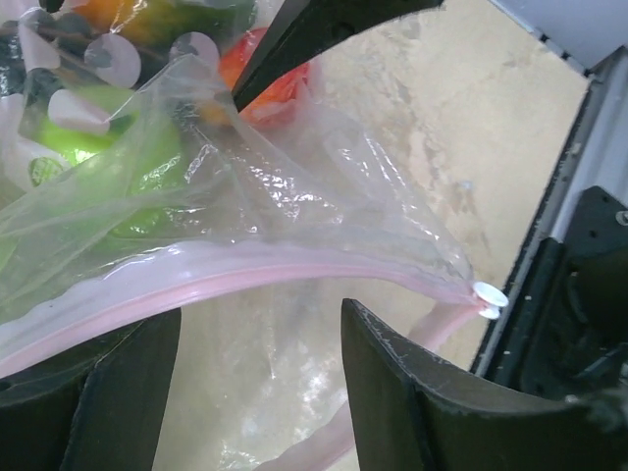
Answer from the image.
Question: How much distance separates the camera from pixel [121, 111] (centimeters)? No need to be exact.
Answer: 18 cm

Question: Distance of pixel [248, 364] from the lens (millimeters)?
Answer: 241 mm

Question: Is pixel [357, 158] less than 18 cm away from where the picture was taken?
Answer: no

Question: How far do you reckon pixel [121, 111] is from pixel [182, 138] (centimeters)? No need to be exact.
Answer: 3 cm

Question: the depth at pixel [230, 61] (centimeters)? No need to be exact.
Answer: 22 cm

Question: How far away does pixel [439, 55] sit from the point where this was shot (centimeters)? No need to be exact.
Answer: 38 cm

